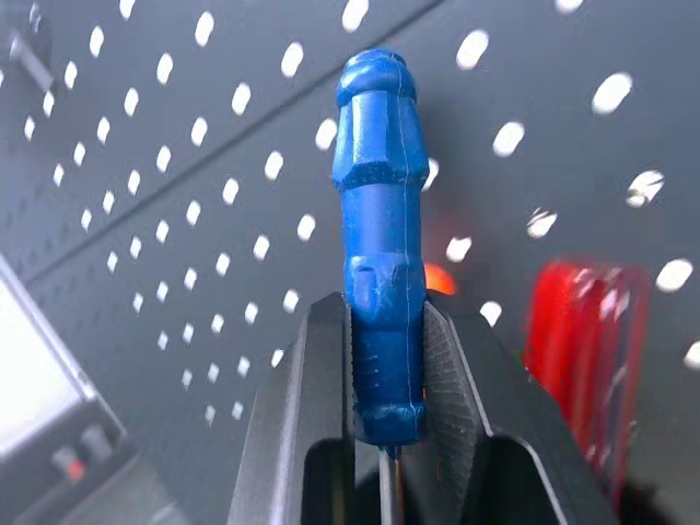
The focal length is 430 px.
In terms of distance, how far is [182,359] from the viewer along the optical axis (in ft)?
0.72

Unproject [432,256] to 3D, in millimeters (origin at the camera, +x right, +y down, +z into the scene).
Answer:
(26, -3, 140)

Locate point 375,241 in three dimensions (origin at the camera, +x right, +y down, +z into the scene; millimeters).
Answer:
(5, -5, 92)

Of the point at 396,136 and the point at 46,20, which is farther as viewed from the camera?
the point at 46,20

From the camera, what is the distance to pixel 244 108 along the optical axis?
0.15 meters

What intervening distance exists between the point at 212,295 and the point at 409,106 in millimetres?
133

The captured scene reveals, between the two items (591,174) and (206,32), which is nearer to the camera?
(591,174)

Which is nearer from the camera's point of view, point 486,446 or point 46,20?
point 486,446

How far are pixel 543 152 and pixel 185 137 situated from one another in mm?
131

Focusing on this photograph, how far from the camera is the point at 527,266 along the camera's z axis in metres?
0.13

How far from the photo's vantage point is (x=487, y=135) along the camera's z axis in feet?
0.39

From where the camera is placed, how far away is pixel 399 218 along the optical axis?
0.09 metres

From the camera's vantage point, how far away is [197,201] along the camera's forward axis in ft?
0.59

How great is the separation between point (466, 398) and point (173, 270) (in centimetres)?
17.3

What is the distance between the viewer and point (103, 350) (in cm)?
25.3

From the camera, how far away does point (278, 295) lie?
17.5cm

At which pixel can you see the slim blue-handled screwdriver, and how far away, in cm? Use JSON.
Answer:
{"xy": [382, 275], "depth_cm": 8.9}
